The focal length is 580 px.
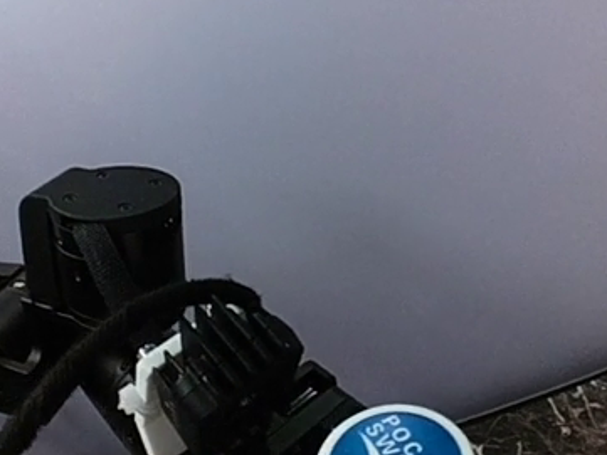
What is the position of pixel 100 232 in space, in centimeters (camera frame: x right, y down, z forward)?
(-7.7, 0.2, 20.8)

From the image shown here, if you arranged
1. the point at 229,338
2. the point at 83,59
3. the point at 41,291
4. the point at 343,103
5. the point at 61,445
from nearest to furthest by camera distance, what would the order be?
1. the point at 229,338
2. the point at 41,291
3. the point at 83,59
4. the point at 343,103
5. the point at 61,445

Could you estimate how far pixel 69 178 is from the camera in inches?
9.20

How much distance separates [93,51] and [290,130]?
193mm

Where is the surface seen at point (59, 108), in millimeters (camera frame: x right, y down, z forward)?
(-221, -106, 482)

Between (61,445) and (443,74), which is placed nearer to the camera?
(443,74)

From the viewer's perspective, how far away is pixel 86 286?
0.224m

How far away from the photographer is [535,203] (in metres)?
0.595

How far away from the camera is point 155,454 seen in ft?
0.622

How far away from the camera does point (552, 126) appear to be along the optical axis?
22.23 inches

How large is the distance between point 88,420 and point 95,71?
1.294 ft

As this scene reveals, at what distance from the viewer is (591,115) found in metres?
0.567

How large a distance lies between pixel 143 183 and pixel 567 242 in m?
0.539

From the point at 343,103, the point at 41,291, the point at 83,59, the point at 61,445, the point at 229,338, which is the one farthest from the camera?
the point at 61,445

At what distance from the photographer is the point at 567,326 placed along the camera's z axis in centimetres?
66.7

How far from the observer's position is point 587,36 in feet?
1.748

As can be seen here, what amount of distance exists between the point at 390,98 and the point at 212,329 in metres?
0.422

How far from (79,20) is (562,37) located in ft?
1.539

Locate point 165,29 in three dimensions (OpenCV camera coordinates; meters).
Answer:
(-0.122, -0.171, 0.472)

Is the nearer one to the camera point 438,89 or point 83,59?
point 83,59

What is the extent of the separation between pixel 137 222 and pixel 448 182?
41.5 cm

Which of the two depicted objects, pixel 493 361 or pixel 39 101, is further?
pixel 493 361

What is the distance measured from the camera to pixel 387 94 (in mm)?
525
